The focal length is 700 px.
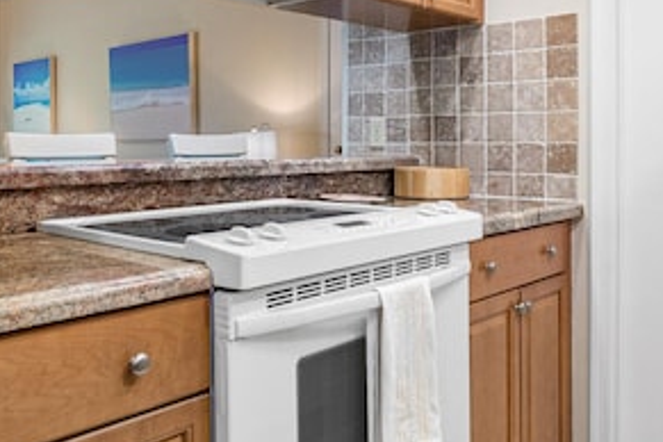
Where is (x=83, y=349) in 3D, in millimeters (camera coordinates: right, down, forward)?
(-344, 174, 968)

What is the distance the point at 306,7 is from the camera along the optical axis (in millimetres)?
2198

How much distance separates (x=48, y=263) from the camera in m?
1.13

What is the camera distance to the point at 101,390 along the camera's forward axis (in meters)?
1.00

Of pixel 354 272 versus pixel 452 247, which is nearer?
pixel 354 272

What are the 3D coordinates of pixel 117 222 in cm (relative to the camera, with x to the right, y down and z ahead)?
(-48, 0, 153)

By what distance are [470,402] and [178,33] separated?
1.54 meters

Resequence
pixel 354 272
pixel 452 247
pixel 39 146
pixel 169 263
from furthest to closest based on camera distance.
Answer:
pixel 39 146
pixel 452 247
pixel 354 272
pixel 169 263

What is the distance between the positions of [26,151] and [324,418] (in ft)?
4.59

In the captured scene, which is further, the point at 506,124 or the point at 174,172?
the point at 506,124

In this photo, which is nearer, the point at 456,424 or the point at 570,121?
the point at 456,424

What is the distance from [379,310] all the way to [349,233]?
0.17 metres

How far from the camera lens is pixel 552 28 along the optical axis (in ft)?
7.62

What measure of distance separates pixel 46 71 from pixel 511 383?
177 cm

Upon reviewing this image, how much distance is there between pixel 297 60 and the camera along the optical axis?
2.58 metres

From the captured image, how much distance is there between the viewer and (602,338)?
2.35 meters

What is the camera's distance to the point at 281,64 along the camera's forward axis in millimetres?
2557

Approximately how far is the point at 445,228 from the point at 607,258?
3.11ft

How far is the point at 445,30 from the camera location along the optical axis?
2.55 meters

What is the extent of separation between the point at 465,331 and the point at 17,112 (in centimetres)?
157

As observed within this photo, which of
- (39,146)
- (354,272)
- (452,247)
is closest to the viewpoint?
(354,272)

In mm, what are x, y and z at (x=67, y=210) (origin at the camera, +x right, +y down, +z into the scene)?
(-603, -26, 1555)

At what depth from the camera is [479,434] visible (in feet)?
6.34
